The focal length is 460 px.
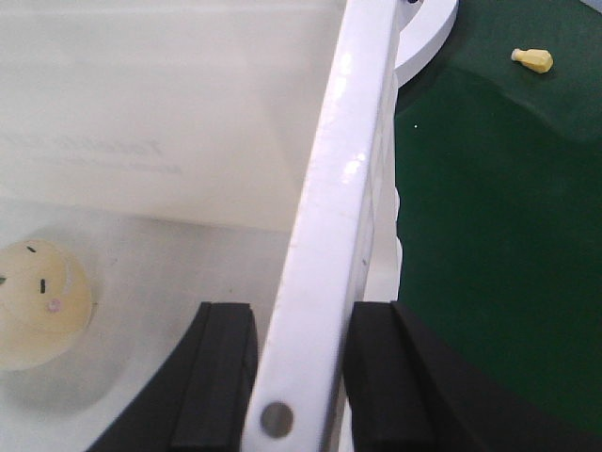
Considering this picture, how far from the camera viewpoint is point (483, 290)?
358 millimetres

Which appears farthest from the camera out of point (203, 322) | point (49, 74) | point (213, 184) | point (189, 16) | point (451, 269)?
point (451, 269)

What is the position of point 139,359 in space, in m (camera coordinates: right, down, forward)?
(-0.110, 0.101, 0.321)

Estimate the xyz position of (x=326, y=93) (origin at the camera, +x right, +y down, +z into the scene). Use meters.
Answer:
(0.007, -0.030, 0.119)

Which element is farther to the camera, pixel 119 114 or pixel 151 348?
pixel 151 348

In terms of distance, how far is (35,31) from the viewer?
203 mm

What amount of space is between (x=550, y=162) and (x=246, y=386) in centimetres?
39.8

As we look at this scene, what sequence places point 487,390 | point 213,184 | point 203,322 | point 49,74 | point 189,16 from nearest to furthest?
point 487,390 → point 203,322 → point 189,16 → point 49,74 → point 213,184

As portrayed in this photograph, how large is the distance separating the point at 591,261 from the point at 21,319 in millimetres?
393

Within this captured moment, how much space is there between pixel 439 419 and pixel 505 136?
0.401 metres

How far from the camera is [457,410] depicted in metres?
0.071

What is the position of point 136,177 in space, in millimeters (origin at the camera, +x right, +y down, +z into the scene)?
(-111, -24, 318)

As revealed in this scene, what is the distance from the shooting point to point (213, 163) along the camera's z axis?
11.09 inches

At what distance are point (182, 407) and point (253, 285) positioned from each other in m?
0.262

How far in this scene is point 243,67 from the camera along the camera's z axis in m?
0.189

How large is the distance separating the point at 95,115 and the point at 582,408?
357 mm

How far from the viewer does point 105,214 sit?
0.382 meters

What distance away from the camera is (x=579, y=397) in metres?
0.317

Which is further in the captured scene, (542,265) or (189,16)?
(542,265)

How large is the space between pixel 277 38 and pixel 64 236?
0.990 ft

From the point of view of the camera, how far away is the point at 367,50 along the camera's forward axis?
0.407 ft

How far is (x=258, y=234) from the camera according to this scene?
35.1 cm
